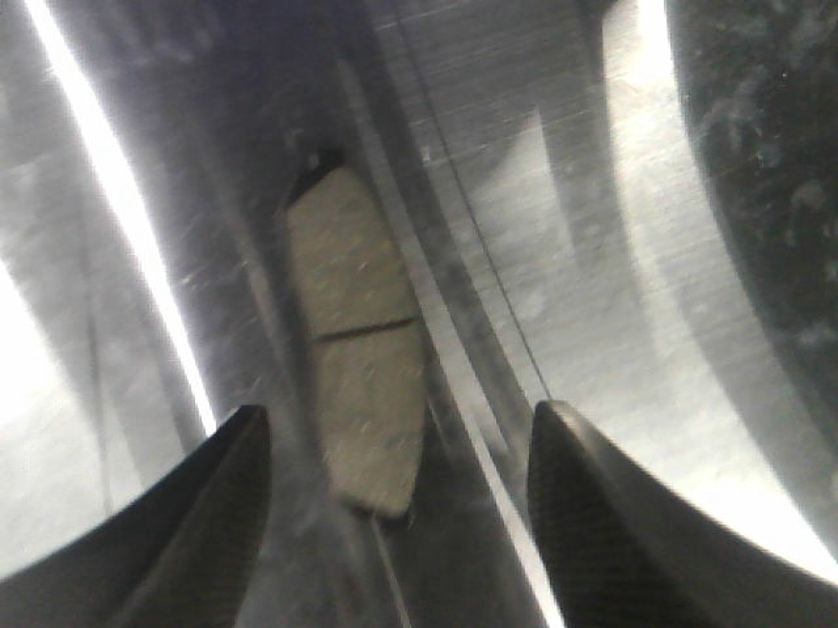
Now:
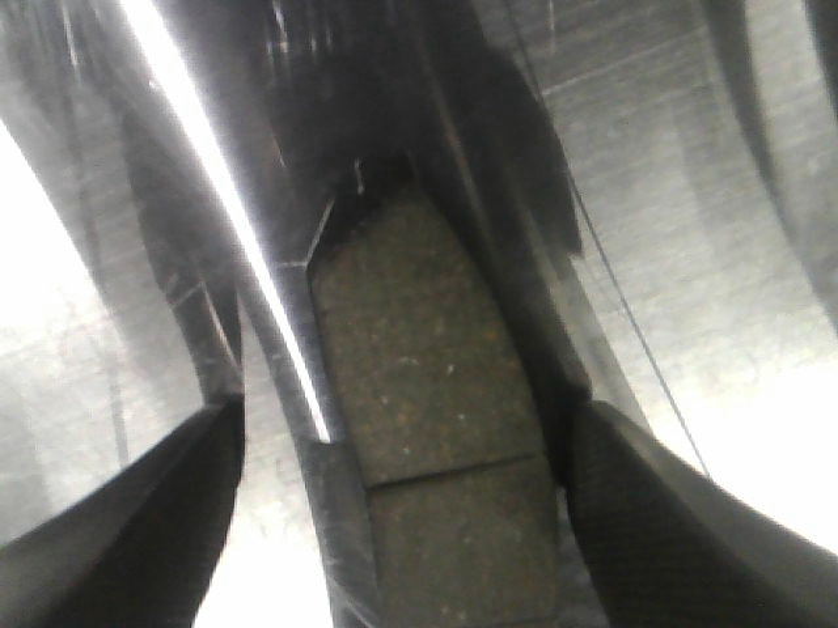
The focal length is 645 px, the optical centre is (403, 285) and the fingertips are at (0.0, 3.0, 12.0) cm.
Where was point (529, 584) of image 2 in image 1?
[408, 399]
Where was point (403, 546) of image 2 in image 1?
[332, 377]
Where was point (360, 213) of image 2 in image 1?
[314, 176]
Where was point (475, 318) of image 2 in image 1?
[377, 236]
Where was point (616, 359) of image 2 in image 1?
[469, 275]
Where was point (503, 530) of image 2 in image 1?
[392, 366]
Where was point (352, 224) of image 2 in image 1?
[309, 182]
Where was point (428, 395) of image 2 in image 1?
[349, 281]
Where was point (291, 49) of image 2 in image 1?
[282, 91]
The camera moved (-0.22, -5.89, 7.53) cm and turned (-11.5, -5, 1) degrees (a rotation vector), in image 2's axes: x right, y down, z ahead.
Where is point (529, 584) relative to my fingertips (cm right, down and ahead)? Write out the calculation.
In image 1: (408, 399)
Lens distortion: small
Without the rotation = (408, 399) rotated by (11.5, 5, -1) degrees = (465, 268)
Shift in y = 268 - 584 = -316 px
Pixels from centre = 268 - 285 = -17 px
Depth = (focal length * move down - pixels from centre * move ahead) / shift = (645 * (-5.89) - (-17) * 7.53) / (-316) = (-3799.05 - (-128.01)) / (-316) = -3671.04 / (-316) = 11.6 cm
Right of the camera = (x - centre x) * depth / focal length = (529 - 403) * 11.6 / 645 = 2.3 cm
Down from the camera = (y - centre y) * depth / focal length = (584 - 285) * 11.6 / 645 = 5.4 cm
From the fingertips = (right, down, depth) - fingertips = (2.3, 5.4, 11.6) - (0.0, 3.0, 12.0) = (2.3, 2.4, -0.4) cm
Between the fingers? no
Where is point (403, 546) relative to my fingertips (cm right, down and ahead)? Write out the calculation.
In image 1: (332, 377)
Lens distortion: small
Without the rotation = (332, 377) rotated by (11.5, 5, -1) degrees = (390, 247)
Shift in y = 247 - 546 = -299 px
Pixels from centre = 247 - 285 = -38 px
Depth = (focal length * move down - pixels from centre * move ahead) / shift = (645 * (-5.89) - (-38) * 7.53) / (-299) = (-3799.05 - (-286.14)) / (-299) = -3512.91 / (-299) = 11.7 cm
Right of the camera = (x - centre x) * depth / focal length = (403 - 403) * 11.7 / 645 = 0.0 cm
Down from the camera = (y - centre y) * depth / focal length = (546 - 285) * 11.7 / 645 = 4.7 cm
From the fingertips = (right, down, depth) - fingertips = (0.0, 4.7, 11.7) - (0.0, 3.0, 12.0) = (0.0, 1.7, -0.3) cm
Between the fingers? maybe
